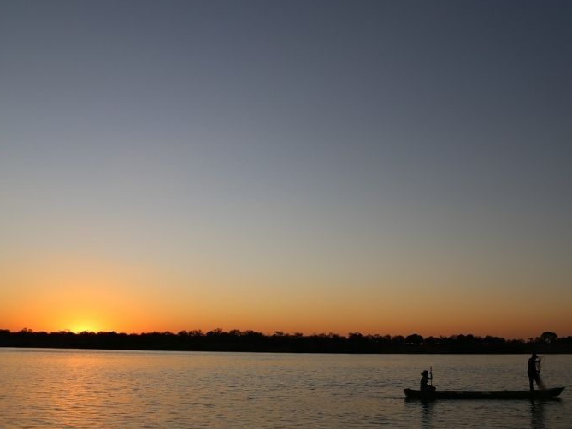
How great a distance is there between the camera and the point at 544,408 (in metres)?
41.2

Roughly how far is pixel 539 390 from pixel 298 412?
18.6 m

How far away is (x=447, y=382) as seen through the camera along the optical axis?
2807 inches

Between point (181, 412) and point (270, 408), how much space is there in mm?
6197

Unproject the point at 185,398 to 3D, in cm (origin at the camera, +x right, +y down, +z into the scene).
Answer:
(-757, 1395, 4676)

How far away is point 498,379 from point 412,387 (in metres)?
22.0

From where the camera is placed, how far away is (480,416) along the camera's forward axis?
36841mm

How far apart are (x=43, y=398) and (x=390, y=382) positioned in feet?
122

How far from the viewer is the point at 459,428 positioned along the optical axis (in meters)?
32.5

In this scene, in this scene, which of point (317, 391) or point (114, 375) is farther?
point (114, 375)

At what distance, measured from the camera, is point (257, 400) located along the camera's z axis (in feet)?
152

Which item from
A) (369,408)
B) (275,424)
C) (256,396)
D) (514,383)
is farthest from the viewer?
(514,383)

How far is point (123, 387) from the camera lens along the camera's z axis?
190ft

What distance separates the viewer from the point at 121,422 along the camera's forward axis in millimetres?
33078

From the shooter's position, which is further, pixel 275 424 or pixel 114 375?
pixel 114 375

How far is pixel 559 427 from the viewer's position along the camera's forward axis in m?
33.0

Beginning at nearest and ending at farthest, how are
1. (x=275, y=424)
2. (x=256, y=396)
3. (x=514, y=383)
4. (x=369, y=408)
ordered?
(x=275, y=424) < (x=369, y=408) < (x=256, y=396) < (x=514, y=383)

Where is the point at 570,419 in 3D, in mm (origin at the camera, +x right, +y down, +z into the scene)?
(16788, 12090, 36586)

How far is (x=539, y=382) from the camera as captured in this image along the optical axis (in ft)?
149

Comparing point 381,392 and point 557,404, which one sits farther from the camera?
point 381,392

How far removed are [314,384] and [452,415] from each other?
26.8 meters

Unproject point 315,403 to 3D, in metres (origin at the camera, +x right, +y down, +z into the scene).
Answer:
(2.05, 13.41, 43.77)

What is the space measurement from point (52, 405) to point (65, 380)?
26.9 metres
